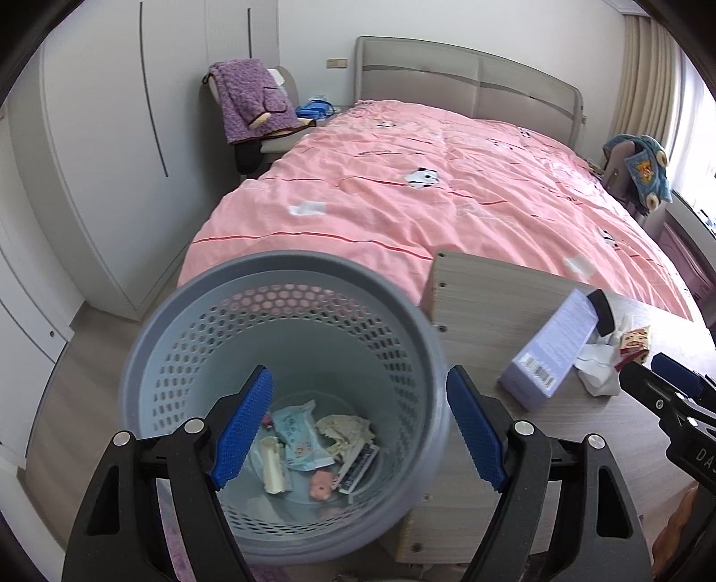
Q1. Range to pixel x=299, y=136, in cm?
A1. 119.6

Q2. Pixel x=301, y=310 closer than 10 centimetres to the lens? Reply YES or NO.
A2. NO

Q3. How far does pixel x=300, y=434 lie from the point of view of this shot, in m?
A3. 0.357

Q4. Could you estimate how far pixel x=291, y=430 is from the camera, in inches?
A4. 14.3

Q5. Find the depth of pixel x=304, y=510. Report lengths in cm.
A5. 29.6

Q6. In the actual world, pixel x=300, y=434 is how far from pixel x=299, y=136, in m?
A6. 1.360

